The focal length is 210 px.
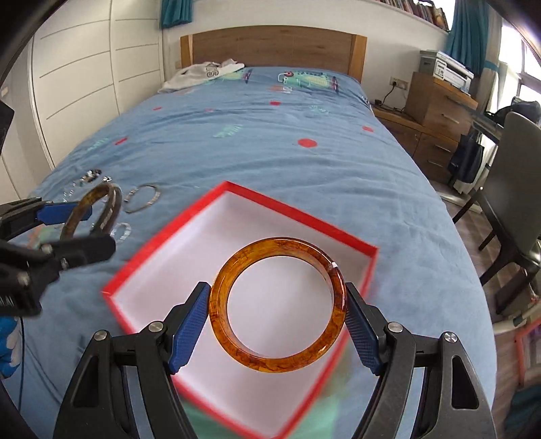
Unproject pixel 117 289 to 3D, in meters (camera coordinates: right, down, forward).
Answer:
(-0.169, 0.064, 0.169)

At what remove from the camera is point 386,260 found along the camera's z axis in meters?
0.222

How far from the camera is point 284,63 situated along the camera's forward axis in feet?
4.081

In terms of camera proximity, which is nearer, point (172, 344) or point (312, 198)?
point (172, 344)

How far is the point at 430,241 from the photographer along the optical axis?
24.7 cm

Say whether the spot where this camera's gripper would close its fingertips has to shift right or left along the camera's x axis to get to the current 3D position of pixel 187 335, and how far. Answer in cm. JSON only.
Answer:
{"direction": "left", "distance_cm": 3.9}

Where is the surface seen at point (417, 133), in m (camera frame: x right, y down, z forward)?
(1.060, -0.719, 1.158)

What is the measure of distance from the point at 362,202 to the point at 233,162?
0.766 ft

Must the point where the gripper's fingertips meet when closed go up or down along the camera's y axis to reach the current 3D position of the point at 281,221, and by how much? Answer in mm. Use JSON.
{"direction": "up", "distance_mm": 47}

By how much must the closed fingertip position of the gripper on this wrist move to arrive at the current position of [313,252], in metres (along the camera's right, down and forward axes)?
(0.020, -0.024, -0.015)

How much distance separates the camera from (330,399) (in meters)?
0.126

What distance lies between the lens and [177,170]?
0.341m

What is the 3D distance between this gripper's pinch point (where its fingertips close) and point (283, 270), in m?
0.090

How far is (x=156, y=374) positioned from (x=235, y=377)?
0.127 metres

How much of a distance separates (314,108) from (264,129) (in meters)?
0.326

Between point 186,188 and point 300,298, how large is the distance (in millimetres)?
238

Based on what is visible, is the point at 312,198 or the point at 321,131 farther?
the point at 321,131

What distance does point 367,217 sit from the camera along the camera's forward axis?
0.272 meters

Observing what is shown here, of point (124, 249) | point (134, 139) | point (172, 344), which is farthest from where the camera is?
point (134, 139)

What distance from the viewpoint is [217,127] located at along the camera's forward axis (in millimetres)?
490

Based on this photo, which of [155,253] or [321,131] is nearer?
[155,253]

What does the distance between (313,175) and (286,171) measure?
46 mm

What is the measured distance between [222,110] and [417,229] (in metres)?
0.655

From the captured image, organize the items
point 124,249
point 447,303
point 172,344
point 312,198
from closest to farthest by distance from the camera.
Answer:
point 172,344 → point 447,303 → point 124,249 → point 312,198

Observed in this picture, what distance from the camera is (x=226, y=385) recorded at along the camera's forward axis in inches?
5.38

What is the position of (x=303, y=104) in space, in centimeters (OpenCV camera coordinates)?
(11.2, -49.3, 70.5)

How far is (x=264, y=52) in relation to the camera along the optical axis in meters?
1.195
